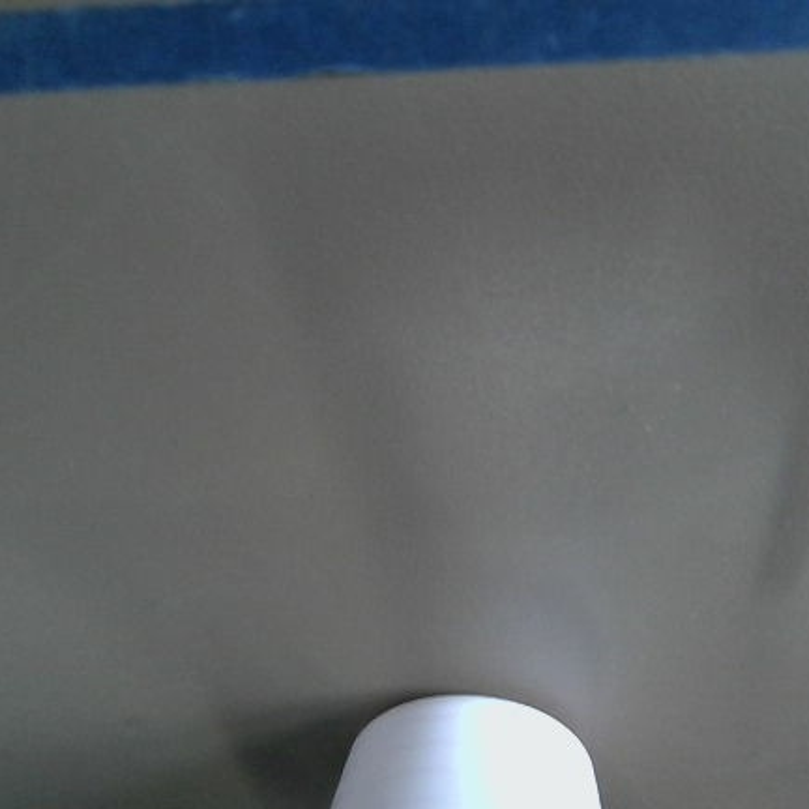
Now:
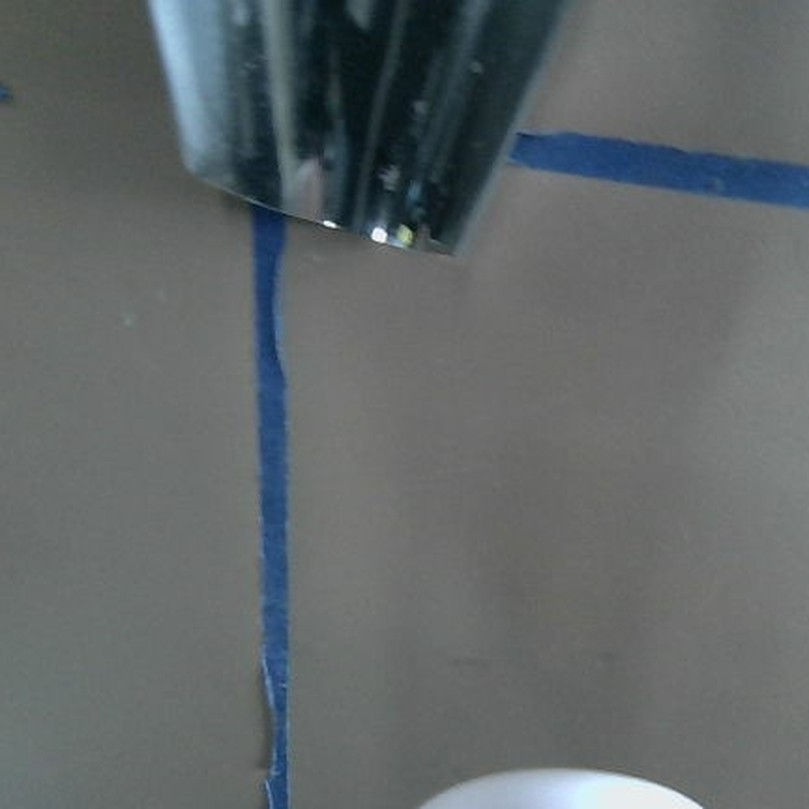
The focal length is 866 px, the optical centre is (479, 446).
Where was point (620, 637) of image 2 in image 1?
[136, 702]
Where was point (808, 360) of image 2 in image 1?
[100, 333]
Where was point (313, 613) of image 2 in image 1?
out of view
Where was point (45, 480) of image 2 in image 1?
out of view
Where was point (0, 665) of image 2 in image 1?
out of view
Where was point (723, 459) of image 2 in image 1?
[94, 486]
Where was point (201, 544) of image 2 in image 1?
out of view
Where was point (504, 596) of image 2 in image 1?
out of view
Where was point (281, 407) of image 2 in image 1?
out of view
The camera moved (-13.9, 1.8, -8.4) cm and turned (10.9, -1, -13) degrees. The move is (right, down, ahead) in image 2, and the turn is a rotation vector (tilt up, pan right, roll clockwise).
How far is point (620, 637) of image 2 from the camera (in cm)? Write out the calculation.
Same point in image 1: (136, 702)
Lens distortion: small
Corrected for the turn = (136, 702) rotated by (-10.9, 1, 13) degrees = (59, 799)
Parallax in x = 59 - 620 = -561 px
Pixels from centre = 59 - 479 = -420 px
Depth = (focal length × move right - pixels from centre × move ahead) / parallax = (866 × (-13.9) - (-420) × (-8.4)) / (-561) = (-12037.4 - 3528) / (-561) = -15565.4 / (-561) = 27.7 cm
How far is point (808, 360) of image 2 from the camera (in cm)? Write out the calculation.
Same point in image 1: (100, 333)
Lens distortion: small
Corrected for the turn = (100, 333) rotated by (-10.9, 1, 13) degrees = (139, 418)
Parallax in x = 139 - 808 = -669 px
Pixels from centre = 139 - 479 = -340 px
Depth = (focal length × move right - pixels from centre × move ahead) / parallax = (866 × (-13.9) - (-340) × (-8.4)) / (-669) = (-12037.4 - 2856) / (-669) = -14893.4 / (-669) = 22.3 cm
